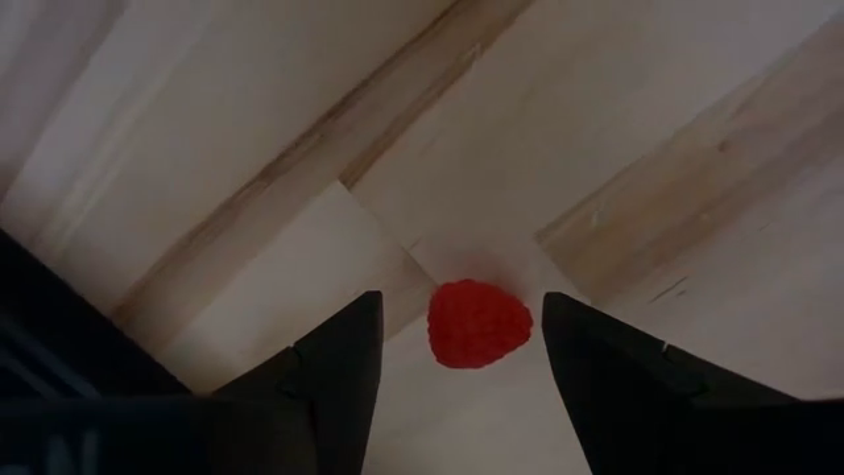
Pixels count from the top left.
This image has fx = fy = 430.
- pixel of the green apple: green apple not visible
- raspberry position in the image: (480, 323)
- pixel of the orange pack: no orange pack visible
